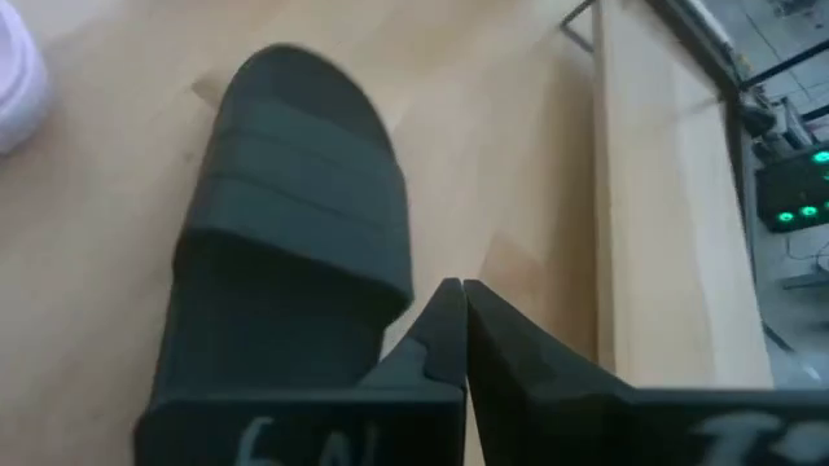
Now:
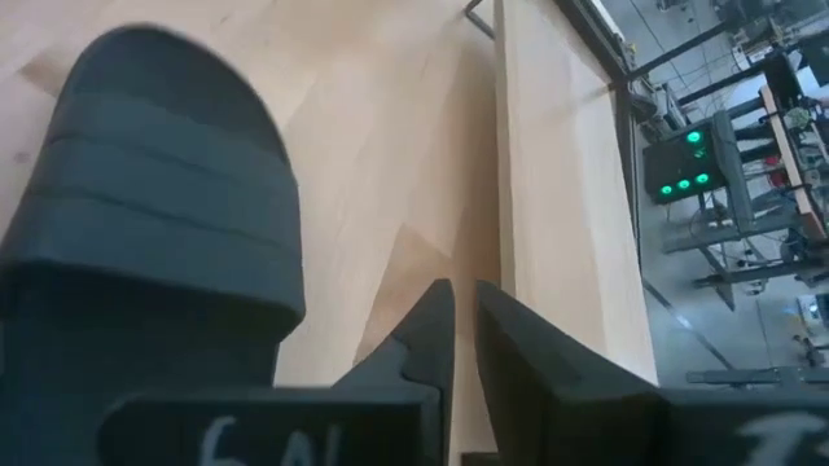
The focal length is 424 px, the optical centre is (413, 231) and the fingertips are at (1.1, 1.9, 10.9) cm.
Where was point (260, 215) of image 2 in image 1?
[374, 203]
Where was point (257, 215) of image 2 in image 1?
[371, 203]
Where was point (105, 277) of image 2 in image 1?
[256, 248]
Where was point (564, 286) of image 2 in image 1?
[666, 311]
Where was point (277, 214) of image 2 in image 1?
[389, 203]
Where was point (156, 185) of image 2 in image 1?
[294, 173]
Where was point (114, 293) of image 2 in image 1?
[262, 262]
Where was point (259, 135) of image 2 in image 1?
[376, 133]
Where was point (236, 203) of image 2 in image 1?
[354, 191]
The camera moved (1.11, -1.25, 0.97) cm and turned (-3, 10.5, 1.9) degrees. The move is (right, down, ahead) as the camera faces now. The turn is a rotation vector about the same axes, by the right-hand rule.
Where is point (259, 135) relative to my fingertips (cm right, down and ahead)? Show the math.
Match in image 1: (376, 133)
Lens distortion: small
With the camera's turn undone = (376, 133) rotated by (3, -10.5, -1.9) degrees = (291, 108)
Parallax in x = 291 - 259 = 32 px
Pixels from centre = 291 - 413 = -122 px
Depth = (focal length × move right - pixels from centre × move ahead) / parallax = (424 × 1.11 - (-122) × 0.97) / 32 = (470.64 - (-118.34)) / 32 = 588.98 / 32 = 18.4 cm
Right of the camera = (x - centre x) × depth / focal length = (259 - 413) × 18.4 / 424 = -6.7 cm
Down from the camera = (y - centre y) × depth / focal length = (135 - 231) × 18.4 / 424 = -4.2 cm
From the fingertips = (right, down, depth) - fingertips = (-6.7, -4.2, 18.4) - (1.1, 1.9, 10.9) = (-7.8, -6.1, 7.5) cm
Between the fingers? no
